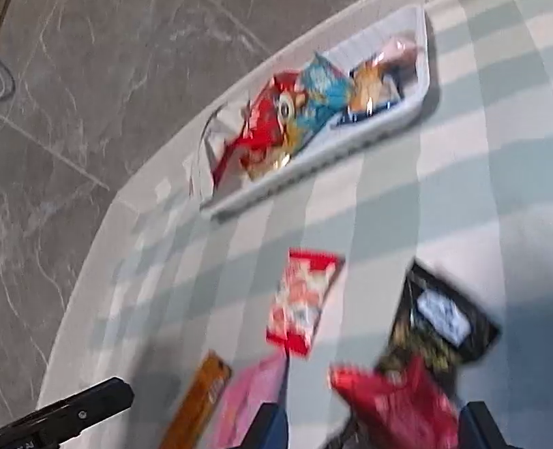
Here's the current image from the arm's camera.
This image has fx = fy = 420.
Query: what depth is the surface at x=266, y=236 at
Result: 356 mm
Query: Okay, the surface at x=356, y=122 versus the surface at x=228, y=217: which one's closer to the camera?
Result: the surface at x=356, y=122
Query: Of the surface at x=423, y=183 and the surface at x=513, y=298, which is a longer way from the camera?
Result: the surface at x=423, y=183
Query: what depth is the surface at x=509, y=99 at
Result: 237 mm
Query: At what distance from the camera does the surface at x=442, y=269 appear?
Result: 204 mm
